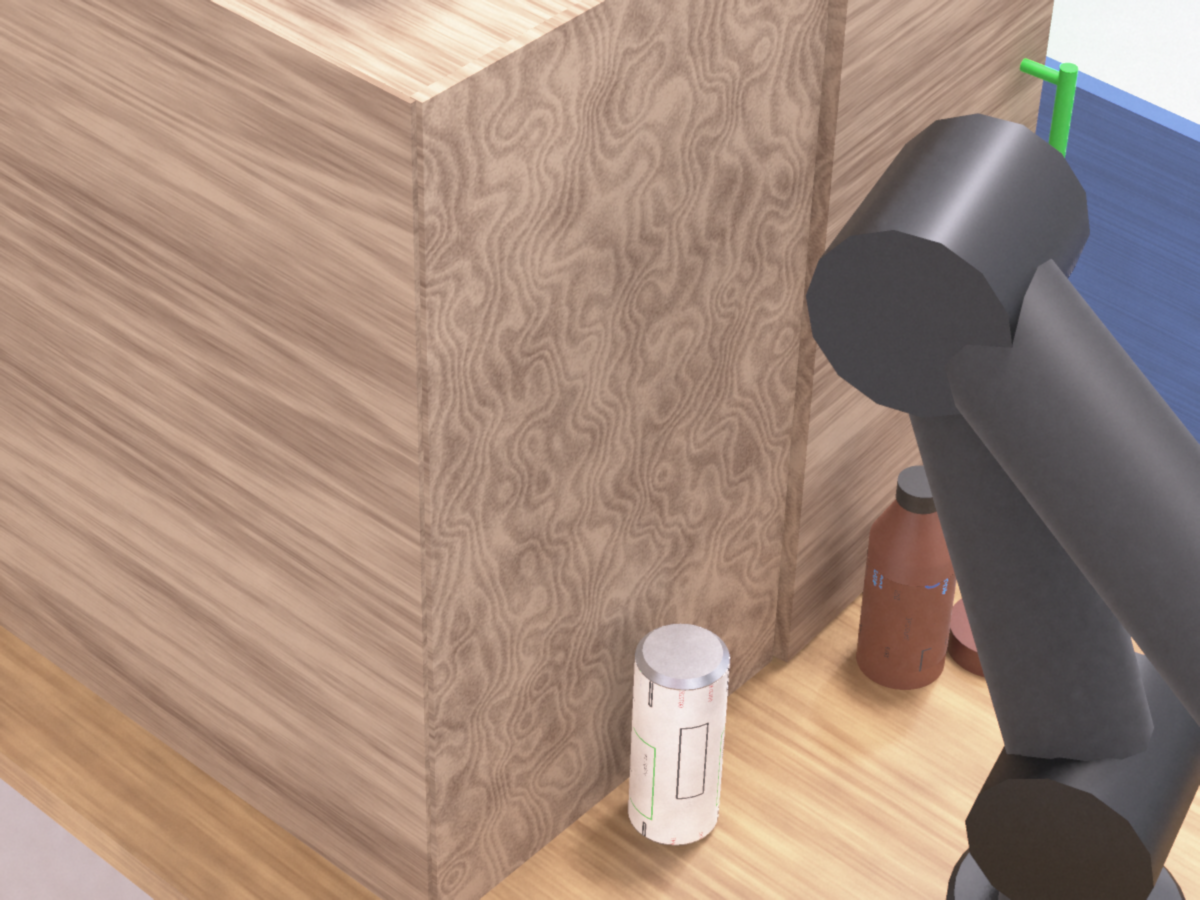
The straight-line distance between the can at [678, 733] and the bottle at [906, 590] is 0.20 m.
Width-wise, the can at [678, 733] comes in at 0.05 m.
